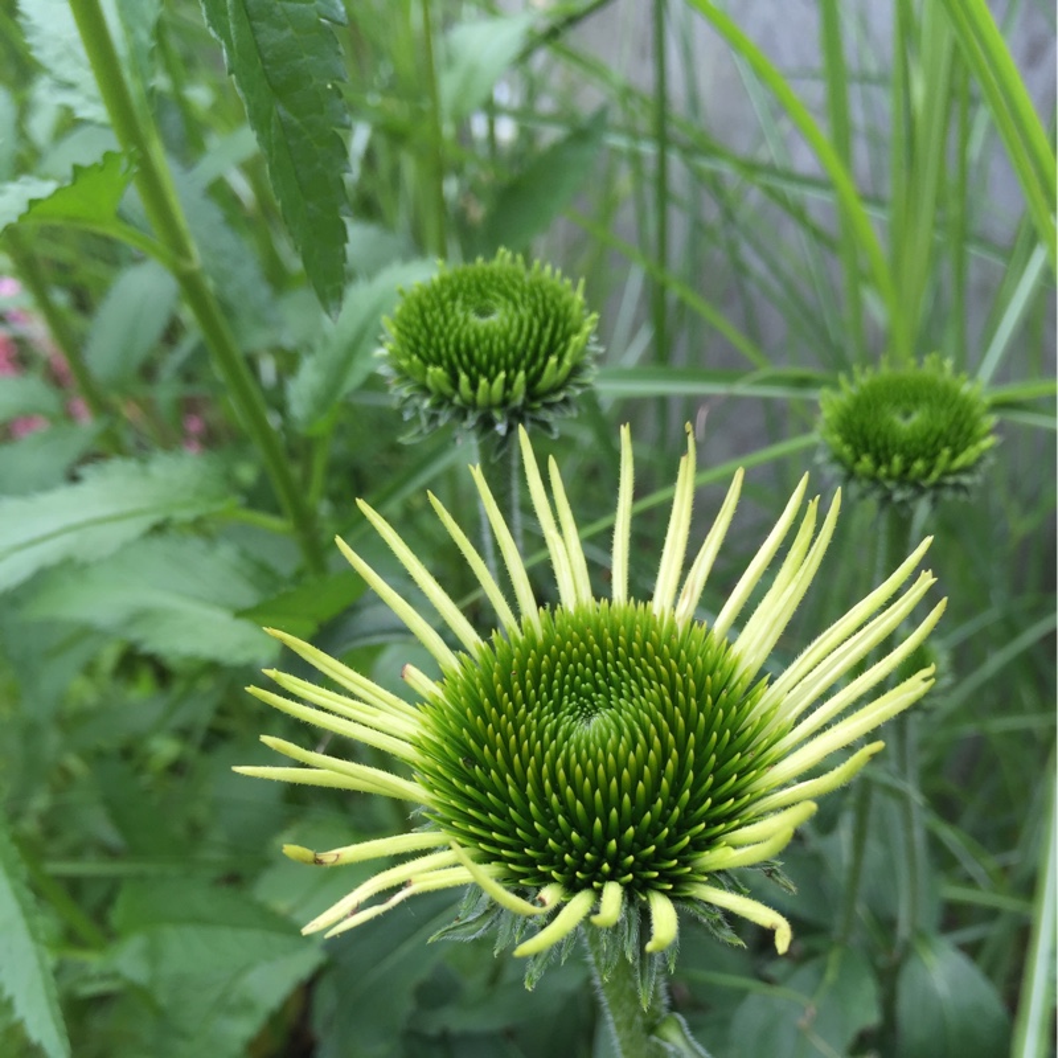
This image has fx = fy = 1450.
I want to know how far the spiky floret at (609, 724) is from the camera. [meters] 0.135
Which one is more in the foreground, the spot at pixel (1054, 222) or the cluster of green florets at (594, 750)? cluster of green florets at (594, 750)
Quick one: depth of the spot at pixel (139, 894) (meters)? 0.197
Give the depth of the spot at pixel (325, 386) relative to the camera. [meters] 0.182
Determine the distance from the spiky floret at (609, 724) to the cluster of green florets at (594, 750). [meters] 0.003
